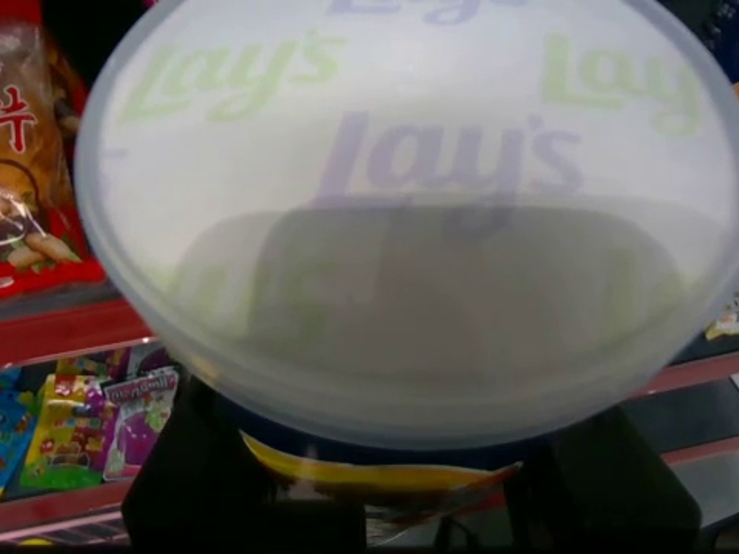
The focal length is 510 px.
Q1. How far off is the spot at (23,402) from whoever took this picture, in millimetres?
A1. About 715 mm

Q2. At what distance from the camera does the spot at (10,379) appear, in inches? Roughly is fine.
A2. About 29 in

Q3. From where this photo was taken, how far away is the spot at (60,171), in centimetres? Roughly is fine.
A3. About 38 cm

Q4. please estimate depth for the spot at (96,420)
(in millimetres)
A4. About 696 mm

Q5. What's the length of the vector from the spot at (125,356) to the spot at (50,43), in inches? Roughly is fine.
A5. About 19 in

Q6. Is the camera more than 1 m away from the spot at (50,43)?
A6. No

